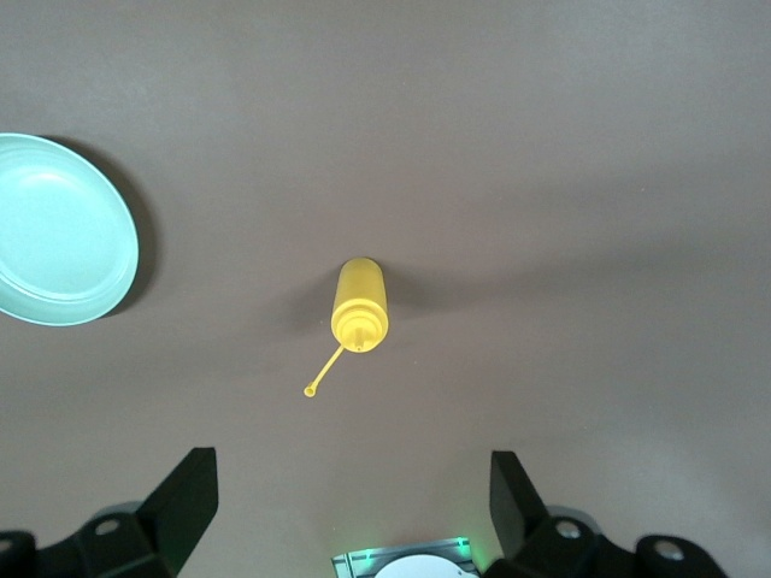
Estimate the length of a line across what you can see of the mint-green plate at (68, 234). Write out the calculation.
Actual size ≈ 18.6 cm
Opposite edges: (69, 149), (69, 324)
Apparent size = 324 − 149 = 175 px
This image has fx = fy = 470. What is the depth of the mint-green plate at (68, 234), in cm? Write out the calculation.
Depth = focal length × actual size ÷ apparent size = 470 × 18.6 ÷ 175 = 50.0 cm
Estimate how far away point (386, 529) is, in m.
0.648
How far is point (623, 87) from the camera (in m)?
0.465
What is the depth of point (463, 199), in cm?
49.6
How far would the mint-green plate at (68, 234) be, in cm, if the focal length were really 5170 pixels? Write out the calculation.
Depth = focal length × actual size ÷ apparent size = 5170 × 18.6 ÷ 175 = 549.5 cm
